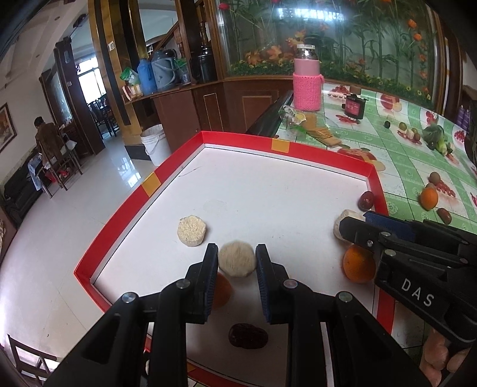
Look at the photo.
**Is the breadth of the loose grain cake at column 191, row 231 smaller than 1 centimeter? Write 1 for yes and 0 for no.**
0

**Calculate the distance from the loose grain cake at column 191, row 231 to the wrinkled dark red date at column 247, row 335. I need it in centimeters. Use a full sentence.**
The loose grain cake at column 191, row 231 and the wrinkled dark red date at column 247, row 335 sit about 9.7 centimeters from each other.

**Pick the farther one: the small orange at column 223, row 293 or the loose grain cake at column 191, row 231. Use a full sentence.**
Given the small orange at column 223, row 293 and the loose grain cake at column 191, row 231, the farther one from the lens is the loose grain cake.

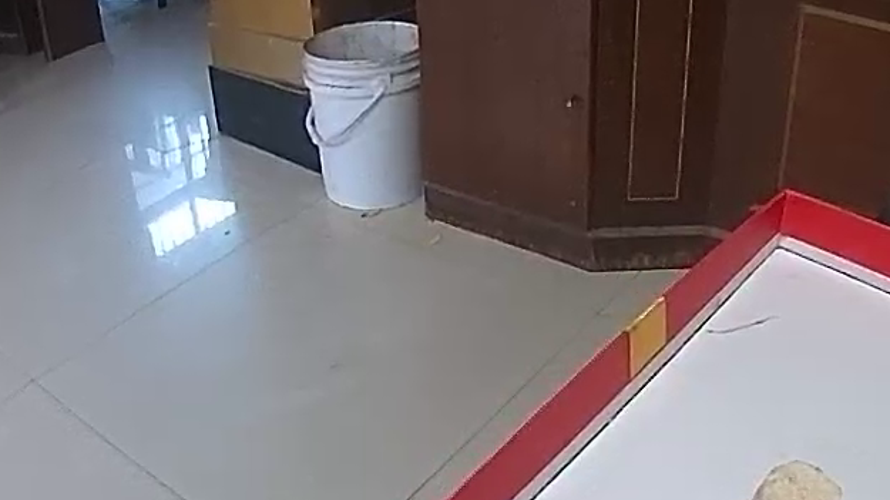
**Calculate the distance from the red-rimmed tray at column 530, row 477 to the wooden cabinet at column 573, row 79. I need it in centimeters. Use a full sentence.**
The red-rimmed tray at column 530, row 477 and the wooden cabinet at column 573, row 79 sit about 137.5 centimeters from each other.

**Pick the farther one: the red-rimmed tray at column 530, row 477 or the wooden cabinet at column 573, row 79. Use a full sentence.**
Given the red-rimmed tray at column 530, row 477 and the wooden cabinet at column 573, row 79, the farther one from the lens is the wooden cabinet.

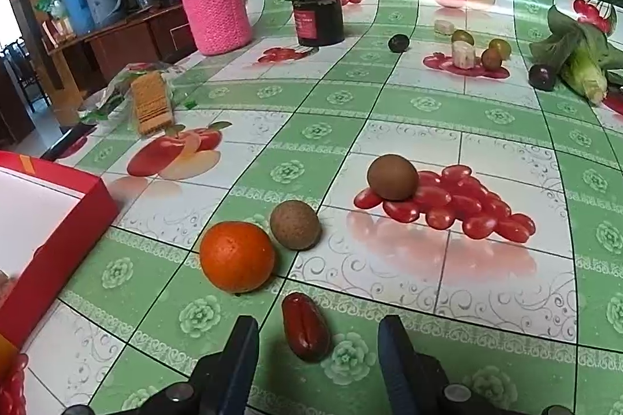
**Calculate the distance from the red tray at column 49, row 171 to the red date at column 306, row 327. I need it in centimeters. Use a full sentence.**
The red tray at column 49, row 171 and the red date at column 306, row 327 sit about 24.3 centimeters from each other.

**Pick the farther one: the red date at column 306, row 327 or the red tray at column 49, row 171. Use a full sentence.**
Given the red date at column 306, row 327 and the red tray at column 49, row 171, the farther one from the lens is the red tray.

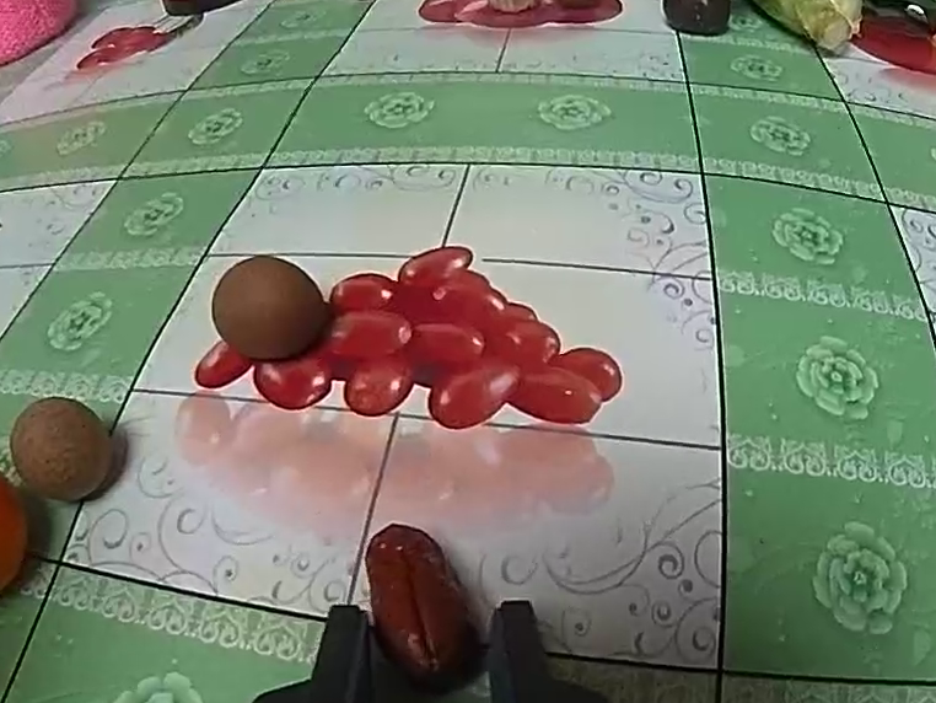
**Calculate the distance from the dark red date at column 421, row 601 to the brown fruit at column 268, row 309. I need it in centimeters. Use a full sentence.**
The dark red date at column 421, row 601 and the brown fruit at column 268, row 309 sit about 7.4 centimeters from each other.

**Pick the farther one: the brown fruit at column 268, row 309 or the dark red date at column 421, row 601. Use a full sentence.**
Given the brown fruit at column 268, row 309 and the dark red date at column 421, row 601, the farther one from the lens is the brown fruit.

